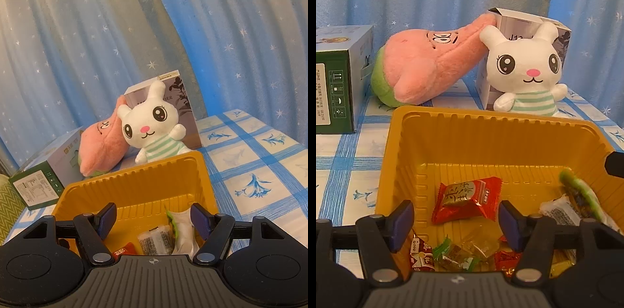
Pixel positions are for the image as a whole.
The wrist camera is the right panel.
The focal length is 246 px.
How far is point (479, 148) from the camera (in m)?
0.300
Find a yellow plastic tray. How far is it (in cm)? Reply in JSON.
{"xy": [490, 135], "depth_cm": 29.3}
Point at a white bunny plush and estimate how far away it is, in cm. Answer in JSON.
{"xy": [526, 73], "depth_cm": 33.1}
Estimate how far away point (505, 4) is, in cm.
49.6
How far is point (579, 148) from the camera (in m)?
0.312
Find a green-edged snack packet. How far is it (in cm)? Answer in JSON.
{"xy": [581, 198], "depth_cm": 25.5}
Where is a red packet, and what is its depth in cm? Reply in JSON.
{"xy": [467, 201], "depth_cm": 22.3}
